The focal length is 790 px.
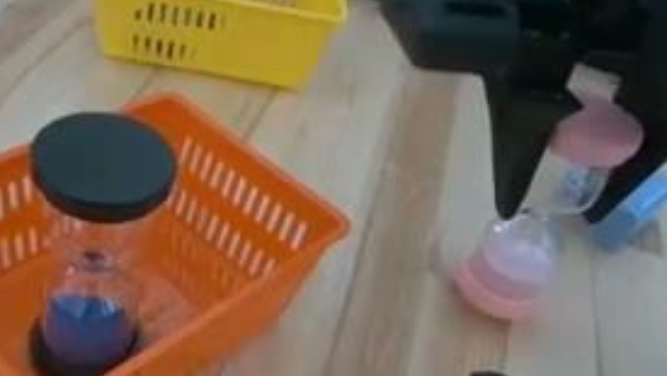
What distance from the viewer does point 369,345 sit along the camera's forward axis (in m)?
0.350

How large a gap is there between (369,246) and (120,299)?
0.159m

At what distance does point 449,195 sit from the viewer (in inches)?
18.03

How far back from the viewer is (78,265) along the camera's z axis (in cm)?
25.7

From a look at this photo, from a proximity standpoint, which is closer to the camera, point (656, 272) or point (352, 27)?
point (656, 272)

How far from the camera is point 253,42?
0.471 metres

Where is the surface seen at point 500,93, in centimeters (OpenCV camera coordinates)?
(6.0, -3.4, 30.0)

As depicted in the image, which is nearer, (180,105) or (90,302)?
(90,302)

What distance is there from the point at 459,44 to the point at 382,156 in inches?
7.93

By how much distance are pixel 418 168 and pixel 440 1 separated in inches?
8.01

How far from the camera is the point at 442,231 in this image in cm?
43.0

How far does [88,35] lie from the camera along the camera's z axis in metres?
0.492

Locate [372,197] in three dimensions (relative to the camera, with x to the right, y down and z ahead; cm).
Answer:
(2.0, 0.6, 43.8)

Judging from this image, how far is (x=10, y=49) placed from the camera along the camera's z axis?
45.9cm

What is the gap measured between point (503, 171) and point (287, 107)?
0.604ft

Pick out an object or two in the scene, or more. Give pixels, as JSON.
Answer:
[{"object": "pink hourglass", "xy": [546, 219]}]

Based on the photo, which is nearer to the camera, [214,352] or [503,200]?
[214,352]

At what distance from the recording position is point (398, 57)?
22.57 inches
